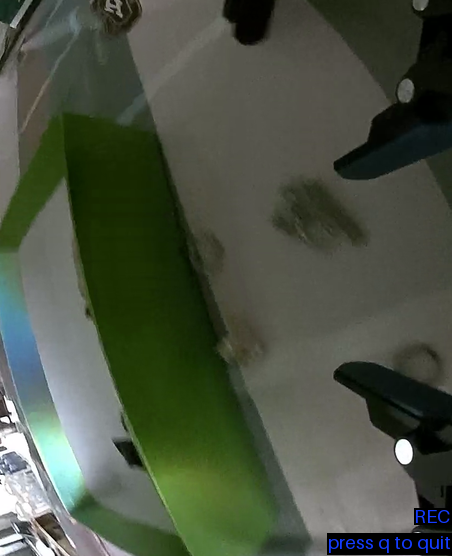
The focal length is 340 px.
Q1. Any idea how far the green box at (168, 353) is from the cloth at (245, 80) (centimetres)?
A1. Approximately 15.2 centimetres

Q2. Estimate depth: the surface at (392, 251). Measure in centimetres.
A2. Approximately 12.7 centimetres

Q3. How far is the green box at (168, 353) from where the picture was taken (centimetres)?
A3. Approximately 16.0 centimetres

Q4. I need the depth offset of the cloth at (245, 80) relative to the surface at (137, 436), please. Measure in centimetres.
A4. Approximately 3.6 centimetres

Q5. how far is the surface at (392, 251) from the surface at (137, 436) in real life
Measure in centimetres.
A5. Approximately 13.4 centimetres

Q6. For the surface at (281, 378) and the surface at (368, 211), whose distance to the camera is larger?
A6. The surface at (281, 378)

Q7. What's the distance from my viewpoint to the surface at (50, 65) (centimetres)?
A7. Approximately 34.8 centimetres

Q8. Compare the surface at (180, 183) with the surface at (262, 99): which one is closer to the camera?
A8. The surface at (262, 99)

